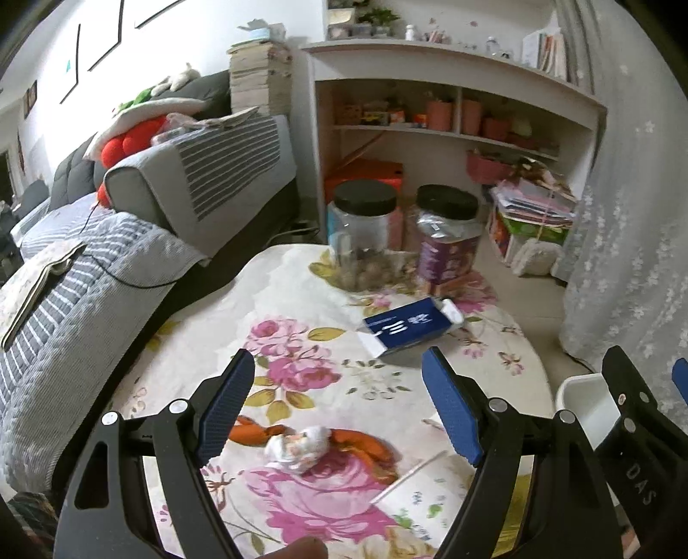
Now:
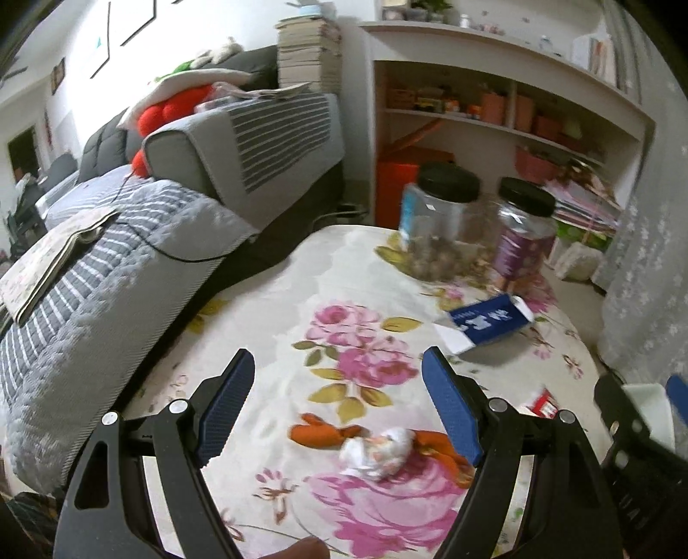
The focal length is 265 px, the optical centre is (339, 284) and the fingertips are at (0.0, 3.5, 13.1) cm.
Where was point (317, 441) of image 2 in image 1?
[248, 439]
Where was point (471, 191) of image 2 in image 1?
[385, 204]
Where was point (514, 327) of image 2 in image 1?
[436, 329]
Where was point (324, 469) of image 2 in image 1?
[255, 464]
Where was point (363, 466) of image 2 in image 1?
[282, 460]
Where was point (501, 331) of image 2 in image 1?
[419, 334]
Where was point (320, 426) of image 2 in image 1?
[250, 426]
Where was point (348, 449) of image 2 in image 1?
[271, 445]
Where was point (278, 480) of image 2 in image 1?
[218, 473]
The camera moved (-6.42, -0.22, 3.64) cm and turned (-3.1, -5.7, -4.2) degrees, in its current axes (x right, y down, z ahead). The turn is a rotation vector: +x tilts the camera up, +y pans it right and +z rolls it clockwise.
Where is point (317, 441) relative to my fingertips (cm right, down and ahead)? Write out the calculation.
Match in image 1: (248, 439)
Lens distortion: too large to triangulate
Depth ≈ 21.7 cm
Right of the camera ≈ -2.0 cm
Down from the camera ≈ 14.7 cm
From the fingertips = (right, down, depth) − fingertips = (-2.0, 14.7, 21.7) − (0.0, 3.5, 13.1) = (-2.0, 11.2, 8.6) cm
Between the fingers? no
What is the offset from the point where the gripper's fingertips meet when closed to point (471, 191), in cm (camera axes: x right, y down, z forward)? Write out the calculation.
Match in image 1: (385, 204)
Lens distortion: too large to triangulate
Depth ≈ 28.4 cm
Right of the camera ≈ 16.3 cm
Down from the camera ≈ -11.5 cm
From the fingertips = (right, down, depth) − fingertips = (16.3, -11.5, 28.4) − (0.0, 3.5, 13.1) = (16.3, -15.0, 15.3) cm
Between the fingers? no
